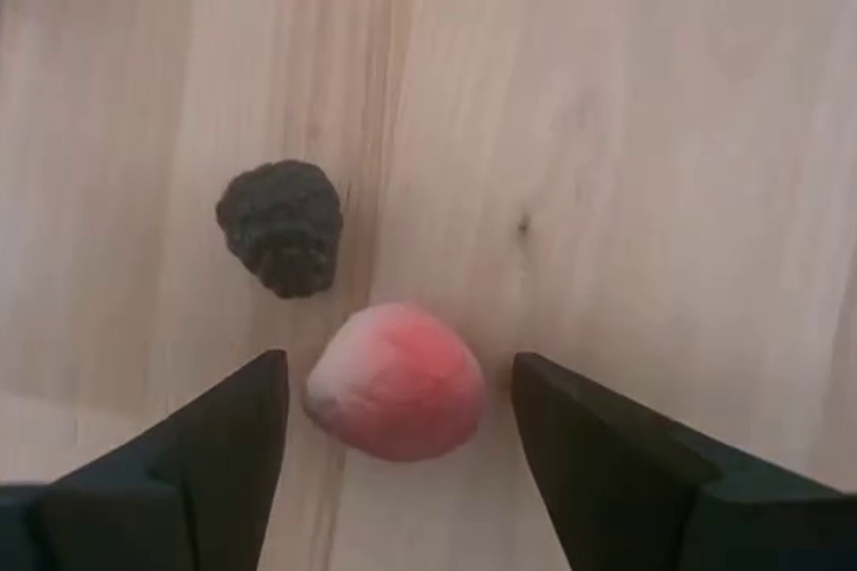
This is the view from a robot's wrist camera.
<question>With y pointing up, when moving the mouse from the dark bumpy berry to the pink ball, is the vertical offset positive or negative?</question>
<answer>negative</answer>
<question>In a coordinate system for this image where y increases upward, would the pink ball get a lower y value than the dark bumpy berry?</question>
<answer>yes</answer>
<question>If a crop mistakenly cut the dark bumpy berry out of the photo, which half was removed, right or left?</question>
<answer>left</answer>
